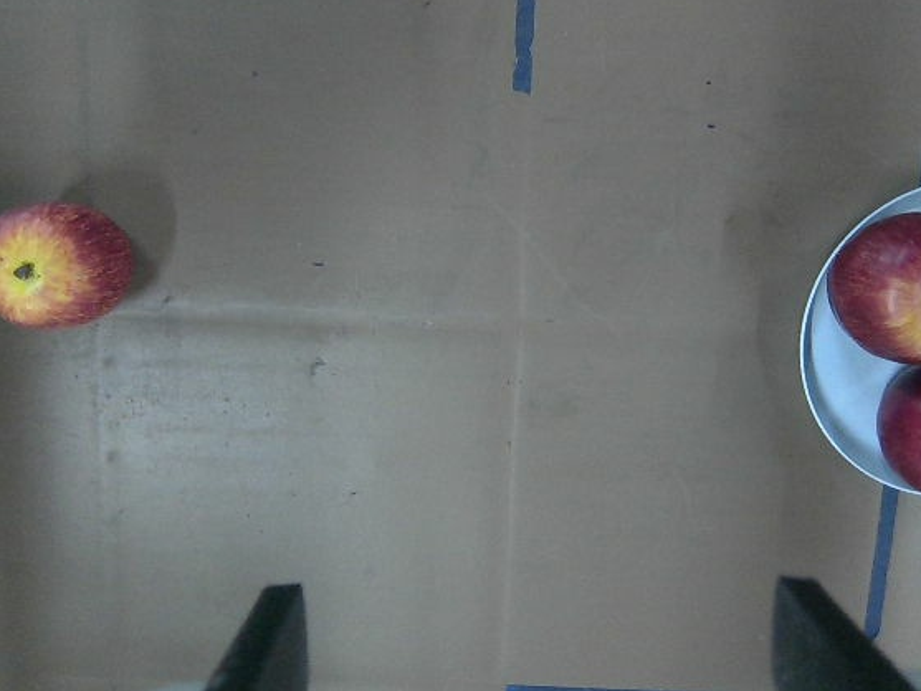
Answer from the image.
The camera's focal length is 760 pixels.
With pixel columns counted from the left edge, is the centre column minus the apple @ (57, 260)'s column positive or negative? Positive.
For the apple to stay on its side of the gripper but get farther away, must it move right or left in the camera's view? Left.
